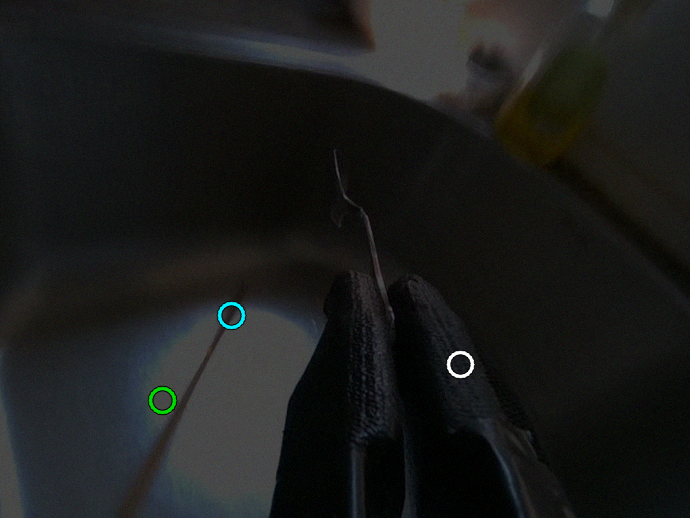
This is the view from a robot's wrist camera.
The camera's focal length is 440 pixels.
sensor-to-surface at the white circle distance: 6.7 cm
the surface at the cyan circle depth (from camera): 41.2 cm
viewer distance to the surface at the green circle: 33.6 cm
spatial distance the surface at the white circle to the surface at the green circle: 32.7 cm
